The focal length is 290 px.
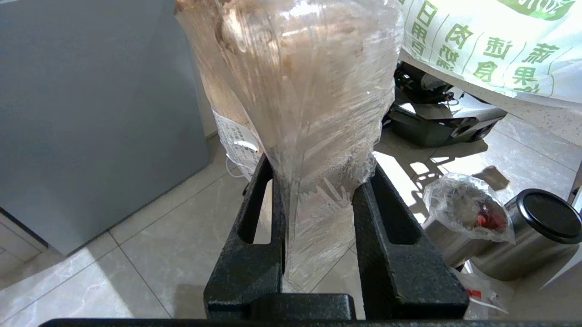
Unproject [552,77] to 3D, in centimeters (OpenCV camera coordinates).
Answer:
(29.7, -9.5, 33.6)

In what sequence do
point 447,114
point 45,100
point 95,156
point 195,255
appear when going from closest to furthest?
point 45,100, point 95,156, point 195,255, point 447,114

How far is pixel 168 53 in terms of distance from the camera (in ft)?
2.74

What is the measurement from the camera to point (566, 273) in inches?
34.98

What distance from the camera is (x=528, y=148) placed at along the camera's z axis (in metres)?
1.50

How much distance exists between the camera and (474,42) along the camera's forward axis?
1.089ft

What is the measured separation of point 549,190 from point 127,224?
1804 mm

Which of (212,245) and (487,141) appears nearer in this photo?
(212,245)

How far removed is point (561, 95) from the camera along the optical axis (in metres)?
0.34

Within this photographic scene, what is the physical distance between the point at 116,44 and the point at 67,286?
773 mm

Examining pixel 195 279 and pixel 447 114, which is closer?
pixel 195 279

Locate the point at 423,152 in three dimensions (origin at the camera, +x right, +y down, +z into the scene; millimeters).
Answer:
(640, -44, 1435)

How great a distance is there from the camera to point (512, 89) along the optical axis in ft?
1.15

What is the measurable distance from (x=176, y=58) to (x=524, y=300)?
4.411 ft

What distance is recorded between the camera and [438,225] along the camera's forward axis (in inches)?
37.21

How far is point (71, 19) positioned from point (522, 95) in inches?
32.50

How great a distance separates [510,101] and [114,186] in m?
1.05

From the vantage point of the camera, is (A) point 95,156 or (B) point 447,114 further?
(B) point 447,114

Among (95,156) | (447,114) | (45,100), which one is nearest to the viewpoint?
(45,100)

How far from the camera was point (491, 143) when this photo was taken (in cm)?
150.7

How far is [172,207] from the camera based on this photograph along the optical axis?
44.99 inches

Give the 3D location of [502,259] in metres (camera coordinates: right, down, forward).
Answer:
(0.733, 0.340, 1.019)

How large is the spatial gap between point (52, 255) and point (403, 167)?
140.2cm
